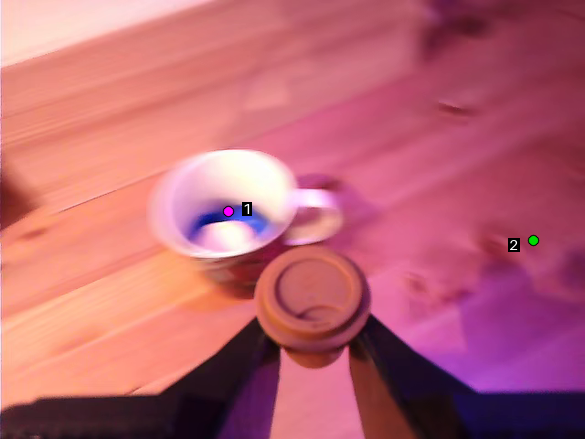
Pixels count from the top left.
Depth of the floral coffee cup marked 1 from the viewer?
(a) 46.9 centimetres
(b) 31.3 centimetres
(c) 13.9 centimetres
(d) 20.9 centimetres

(b)

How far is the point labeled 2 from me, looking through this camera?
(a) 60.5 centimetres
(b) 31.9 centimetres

(b)

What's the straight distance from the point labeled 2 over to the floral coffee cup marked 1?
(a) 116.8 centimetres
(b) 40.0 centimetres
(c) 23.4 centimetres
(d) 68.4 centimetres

(c)

